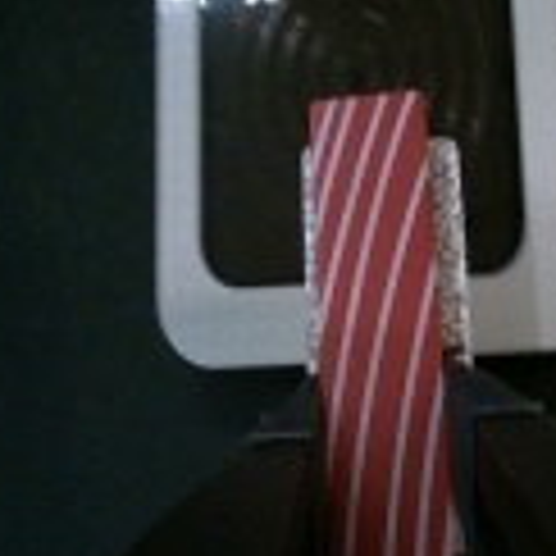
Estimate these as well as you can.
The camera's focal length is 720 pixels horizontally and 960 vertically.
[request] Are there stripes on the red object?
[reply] Yes, pale stripes.
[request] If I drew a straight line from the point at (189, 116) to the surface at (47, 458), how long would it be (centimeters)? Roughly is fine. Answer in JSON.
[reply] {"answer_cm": 12}
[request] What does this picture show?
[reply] A gripper holds a red, white-striped object and a speckled pale piece over a dark tray-like item with a light rim, on a dark green surface.
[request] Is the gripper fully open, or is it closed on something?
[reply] Closed on something.
